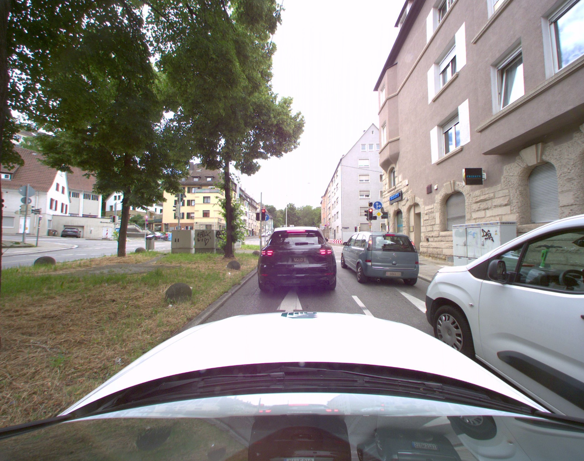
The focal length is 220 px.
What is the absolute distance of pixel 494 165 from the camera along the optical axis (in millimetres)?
7639

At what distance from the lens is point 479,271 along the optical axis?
2.19 m

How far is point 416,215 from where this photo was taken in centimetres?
1340

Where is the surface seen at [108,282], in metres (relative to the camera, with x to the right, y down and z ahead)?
(-4.34, 1.21, 5.04)

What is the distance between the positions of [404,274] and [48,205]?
46.6 m

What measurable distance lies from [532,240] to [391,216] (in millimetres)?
15403

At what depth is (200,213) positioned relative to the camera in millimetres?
47129

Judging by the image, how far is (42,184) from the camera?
31.6 metres

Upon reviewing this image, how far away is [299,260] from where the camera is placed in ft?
16.3

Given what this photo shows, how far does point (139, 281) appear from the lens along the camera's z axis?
519cm

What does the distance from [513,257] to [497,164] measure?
7813 mm

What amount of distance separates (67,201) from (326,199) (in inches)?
2103

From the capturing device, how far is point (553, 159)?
19.2ft

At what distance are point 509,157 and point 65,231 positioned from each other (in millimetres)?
45814

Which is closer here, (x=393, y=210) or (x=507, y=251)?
(x=507, y=251)

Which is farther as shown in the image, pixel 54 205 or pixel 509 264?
pixel 54 205

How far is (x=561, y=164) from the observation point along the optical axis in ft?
18.5

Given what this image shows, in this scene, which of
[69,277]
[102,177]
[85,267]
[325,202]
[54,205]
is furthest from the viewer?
[325,202]

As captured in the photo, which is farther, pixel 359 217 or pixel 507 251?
pixel 359 217

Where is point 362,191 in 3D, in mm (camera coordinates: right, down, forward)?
(11018, -6239, 36367)

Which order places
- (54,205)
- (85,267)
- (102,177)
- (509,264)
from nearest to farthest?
(509,264) < (85,267) < (102,177) < (54,205)

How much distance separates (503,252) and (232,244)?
32.2 feet

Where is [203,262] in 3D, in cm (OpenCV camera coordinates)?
(-376, 133, 887)
